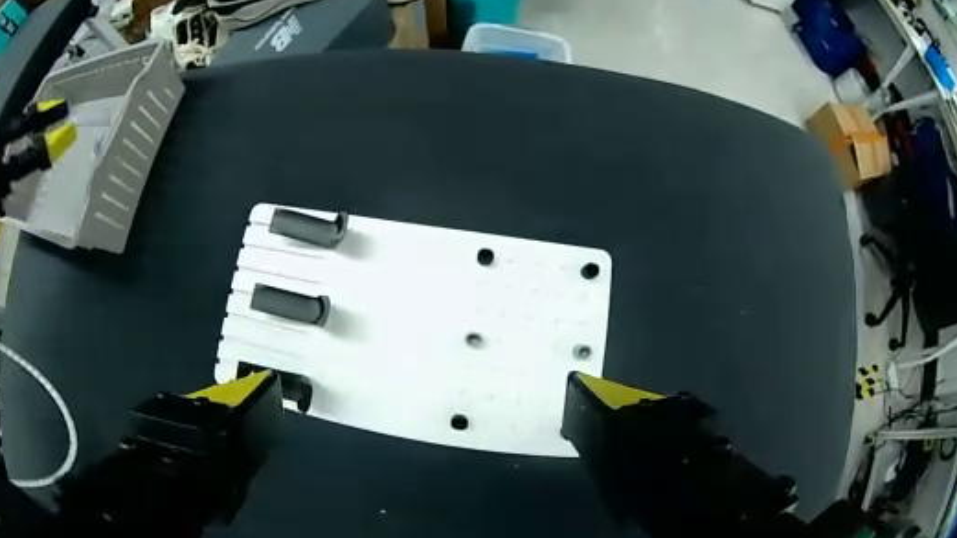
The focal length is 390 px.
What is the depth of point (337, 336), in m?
0.277
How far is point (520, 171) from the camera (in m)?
0.312
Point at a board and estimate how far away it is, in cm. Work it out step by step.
Position in the image: (436, 325)
Endpoints: (399, 436), (428, 226)
Apparent size = √((428 − 399)² + (436 − 226)²) = 212 px
Physical size ≈ 15.9 cm
Depth = focal length × physical size / apparent size = 390 × 15.9 / 212 = 29.2 cm
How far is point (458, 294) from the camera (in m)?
0.279
